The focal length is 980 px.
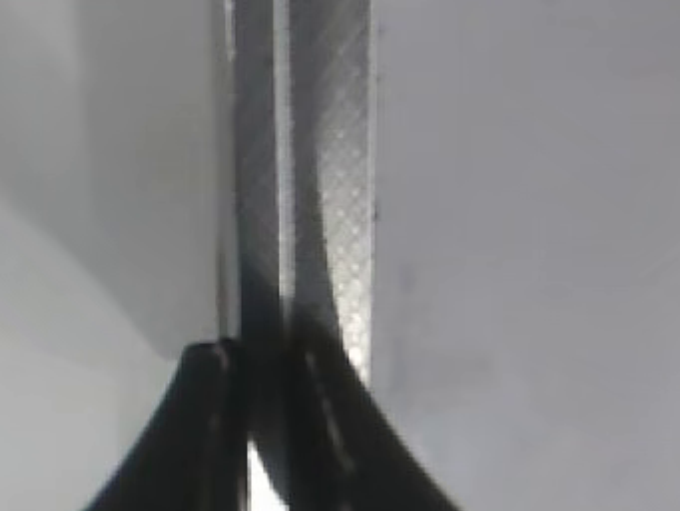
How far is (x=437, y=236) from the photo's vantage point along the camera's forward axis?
0.416 feet

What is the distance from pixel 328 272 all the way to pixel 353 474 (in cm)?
4.0

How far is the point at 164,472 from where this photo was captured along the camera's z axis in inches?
3.45

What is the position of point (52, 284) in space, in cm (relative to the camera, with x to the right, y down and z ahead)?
(-3.6, 0.4, 12.2)

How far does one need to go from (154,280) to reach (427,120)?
0.040 m

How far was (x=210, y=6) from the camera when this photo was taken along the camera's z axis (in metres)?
0.109

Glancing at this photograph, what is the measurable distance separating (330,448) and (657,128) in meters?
0.062

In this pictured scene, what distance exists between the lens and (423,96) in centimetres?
11.8

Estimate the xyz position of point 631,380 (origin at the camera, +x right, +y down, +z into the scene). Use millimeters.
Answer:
(40, 17, 144)

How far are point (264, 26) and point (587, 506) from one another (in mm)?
88

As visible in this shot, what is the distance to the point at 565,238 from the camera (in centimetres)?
13.1

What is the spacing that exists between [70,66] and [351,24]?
33 mm

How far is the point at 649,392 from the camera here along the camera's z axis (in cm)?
14.6

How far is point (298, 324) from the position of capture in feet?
0.417

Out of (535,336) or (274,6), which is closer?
(274,6)

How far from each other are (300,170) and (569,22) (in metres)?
0.036

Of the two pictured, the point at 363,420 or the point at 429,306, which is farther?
the point at 429,306

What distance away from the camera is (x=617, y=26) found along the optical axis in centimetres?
11.9

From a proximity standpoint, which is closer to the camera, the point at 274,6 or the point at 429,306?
the point at 274,6

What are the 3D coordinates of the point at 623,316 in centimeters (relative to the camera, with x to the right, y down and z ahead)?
(3.8, 0.8, 13.9)

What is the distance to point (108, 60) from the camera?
109 millimetres
